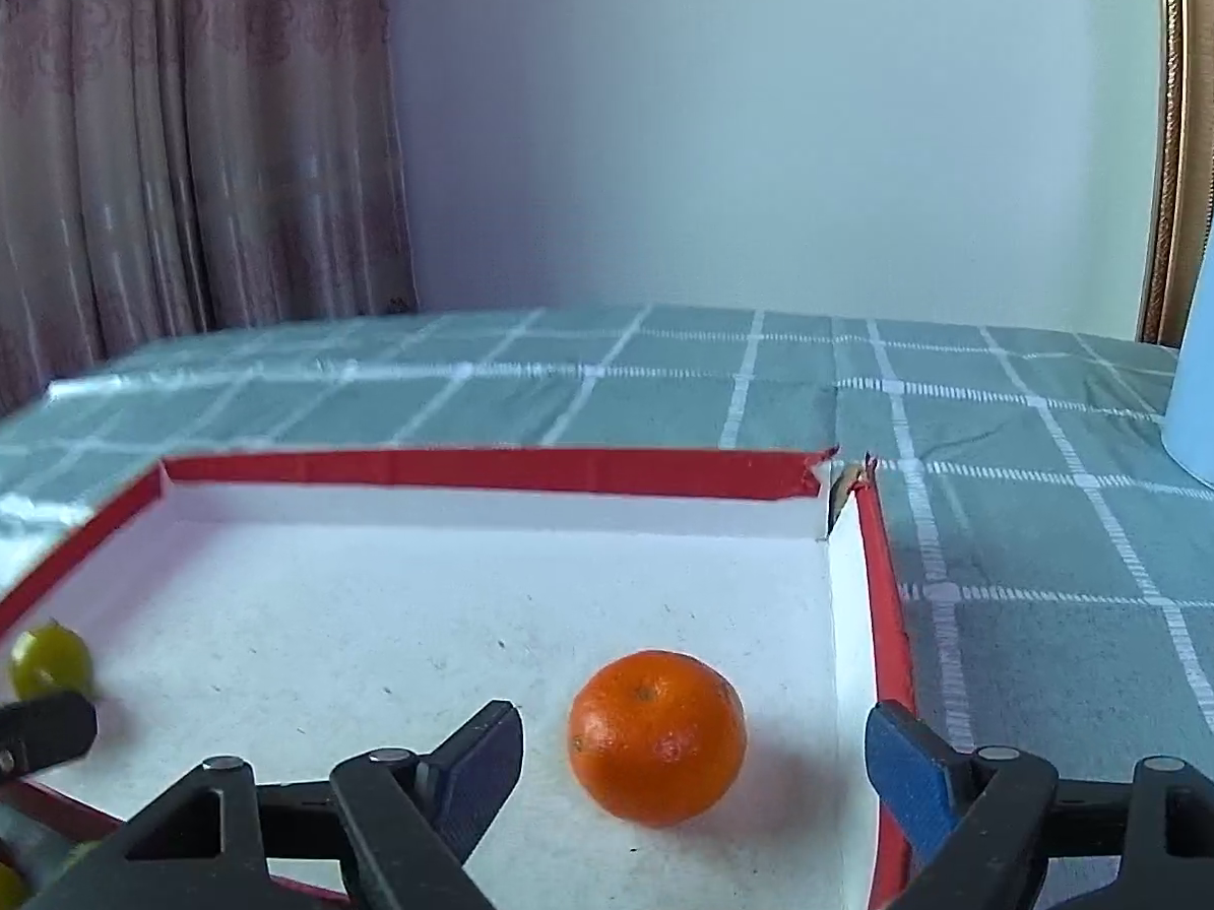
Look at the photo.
**Question:** For my lab report, what is the width of the orange? In meters, please.
**Answer:** 0.043m.

**Question:** Measure the straight-line distance from the orange at (654, 729) to the green tomato at (51, 661). In meters, please.
**Answer:** 0.207m.

